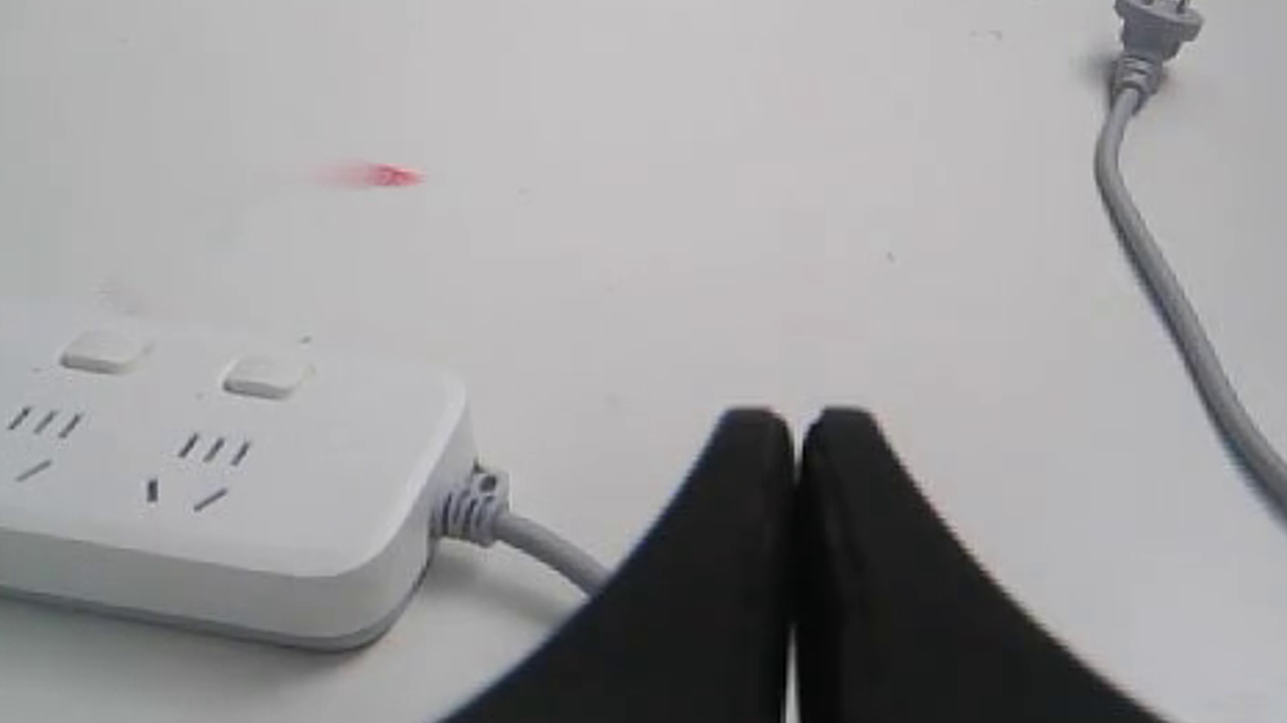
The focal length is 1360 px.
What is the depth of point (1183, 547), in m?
0.345
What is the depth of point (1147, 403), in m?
0.388
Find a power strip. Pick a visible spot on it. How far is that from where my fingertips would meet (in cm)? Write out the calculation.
Where the fingertips would meet: pixel (795, 578), depth ≈ 12.0 cm
Power strip: pixel (186, 475), depth ≈ 30.0 cm
Ahead = object depth − fingertip depth = 30.0 − 12.0 = 18.0 cm
Right of the fingertips ≈ -13.1 cm
Down from the fingertips ≈ 2.7 cm
Total distance = √(ahead² + right² + down²) = √(18.0² + (-13.1)² + 2.7²) = 22.4 cm
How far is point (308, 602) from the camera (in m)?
0.296
